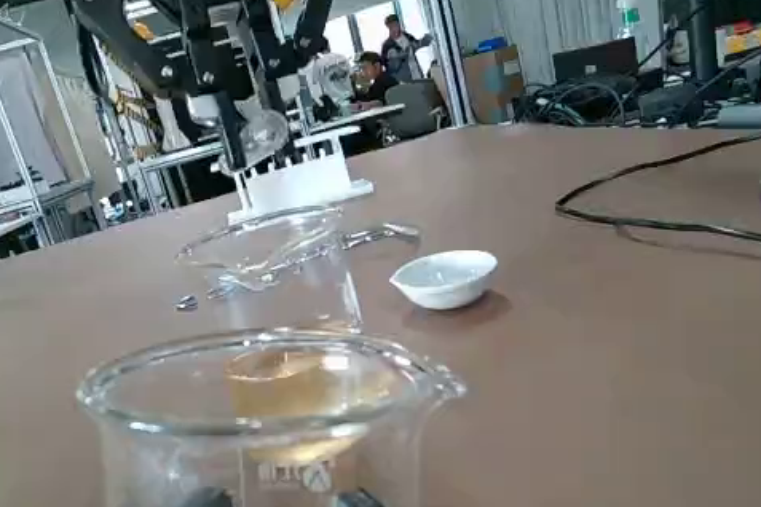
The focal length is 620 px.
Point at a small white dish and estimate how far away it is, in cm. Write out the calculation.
Pixel: (441, 281)
Edge pixels: (390, 279), (488, 279)
Span in pixels = 488 - 390 = 98 px
Physical span ≈ 6.5 cm
Distance from the camera = focal length × physical span / span in pixels = 620 × 6.5 / 98 = 41.1 cm
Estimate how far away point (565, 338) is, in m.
0.323
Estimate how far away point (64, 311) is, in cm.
69.4
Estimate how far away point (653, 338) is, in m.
0.299
